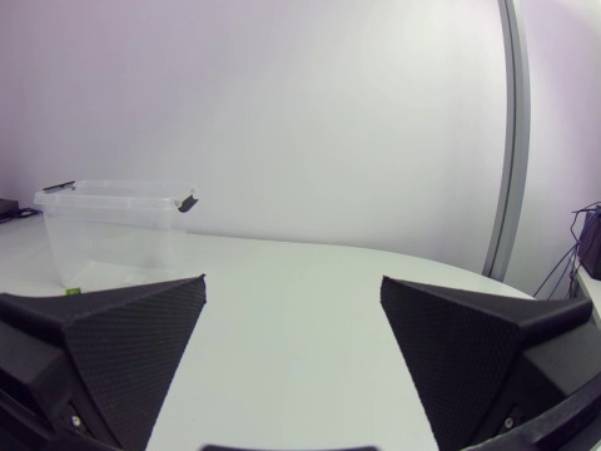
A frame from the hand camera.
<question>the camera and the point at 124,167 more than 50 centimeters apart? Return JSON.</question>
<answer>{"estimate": true}</answer>
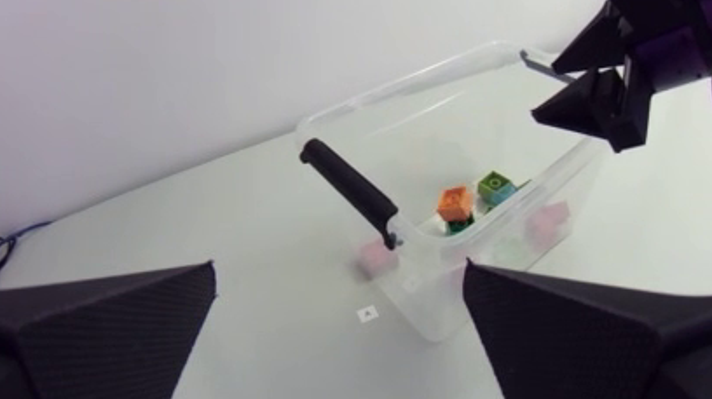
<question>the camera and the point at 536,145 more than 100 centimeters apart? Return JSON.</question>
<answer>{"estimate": false}</answer>
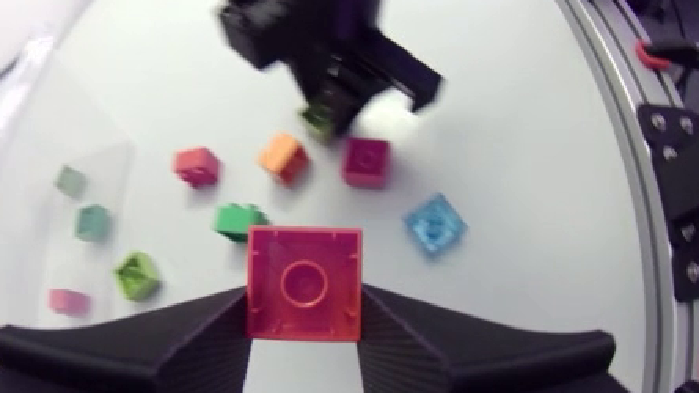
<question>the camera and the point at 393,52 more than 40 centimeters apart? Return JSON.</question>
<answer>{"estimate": false}</answer>
